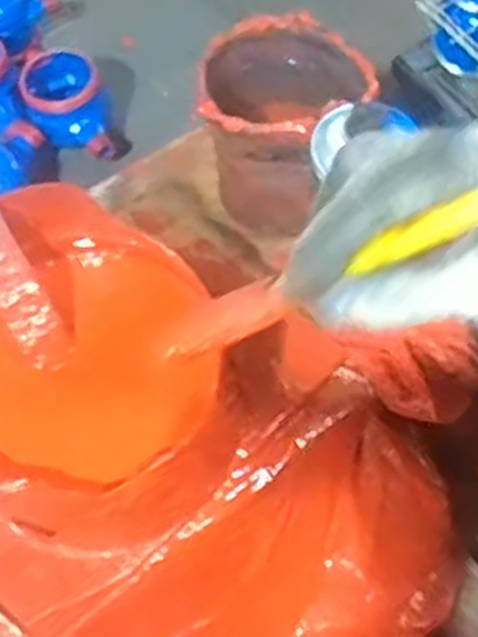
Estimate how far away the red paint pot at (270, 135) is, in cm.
66.5
